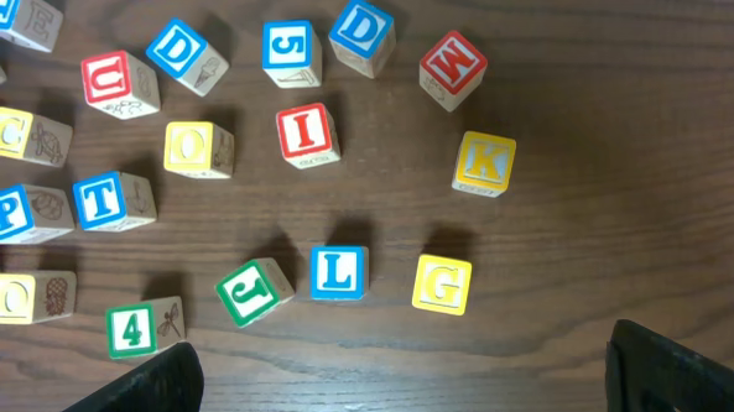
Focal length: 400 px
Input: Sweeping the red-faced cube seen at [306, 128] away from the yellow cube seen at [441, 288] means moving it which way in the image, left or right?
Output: left
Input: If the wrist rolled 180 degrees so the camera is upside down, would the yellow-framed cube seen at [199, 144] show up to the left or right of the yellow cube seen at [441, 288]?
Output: right
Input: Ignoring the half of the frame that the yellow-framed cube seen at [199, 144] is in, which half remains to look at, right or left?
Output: right
